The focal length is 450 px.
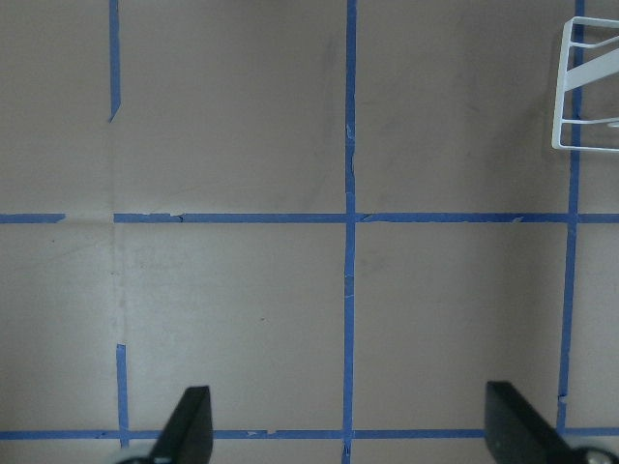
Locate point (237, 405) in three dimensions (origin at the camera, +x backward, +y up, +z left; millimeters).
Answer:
(-493, -195, 86)

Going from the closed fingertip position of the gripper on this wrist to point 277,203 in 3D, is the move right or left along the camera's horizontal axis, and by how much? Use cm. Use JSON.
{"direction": "left", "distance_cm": 5.1}

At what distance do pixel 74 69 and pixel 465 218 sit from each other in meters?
0.439

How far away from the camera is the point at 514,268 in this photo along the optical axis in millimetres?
485

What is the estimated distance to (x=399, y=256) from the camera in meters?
0.483

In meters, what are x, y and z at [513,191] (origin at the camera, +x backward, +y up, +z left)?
(-0.479, 0.040, -0.212)

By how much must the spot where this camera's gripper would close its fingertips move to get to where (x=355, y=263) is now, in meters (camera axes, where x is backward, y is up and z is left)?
(-0.323, 0.023, -0.033)

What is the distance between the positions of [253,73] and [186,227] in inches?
6.95

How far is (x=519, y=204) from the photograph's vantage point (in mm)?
480

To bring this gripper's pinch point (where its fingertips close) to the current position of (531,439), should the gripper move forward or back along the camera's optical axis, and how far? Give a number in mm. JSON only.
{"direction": "back", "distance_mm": 46}

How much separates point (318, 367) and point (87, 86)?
15.19 inches

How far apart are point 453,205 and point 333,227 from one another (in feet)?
0.428

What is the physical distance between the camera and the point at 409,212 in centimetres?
47.9

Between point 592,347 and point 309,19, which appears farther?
point 592,347

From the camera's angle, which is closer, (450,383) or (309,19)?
(309,19)

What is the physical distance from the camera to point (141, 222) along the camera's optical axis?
0.475m

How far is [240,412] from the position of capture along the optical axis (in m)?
0.494

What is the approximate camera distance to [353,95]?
18.44 inches

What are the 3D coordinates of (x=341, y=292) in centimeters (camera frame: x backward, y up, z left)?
(-48.5, -6.9, -2.9)

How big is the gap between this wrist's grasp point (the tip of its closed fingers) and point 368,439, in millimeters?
384

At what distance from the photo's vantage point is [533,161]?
47.7 centimetres

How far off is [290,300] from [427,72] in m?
0.281

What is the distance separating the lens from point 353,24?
0.463m

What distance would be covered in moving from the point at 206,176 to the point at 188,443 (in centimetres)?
38.0
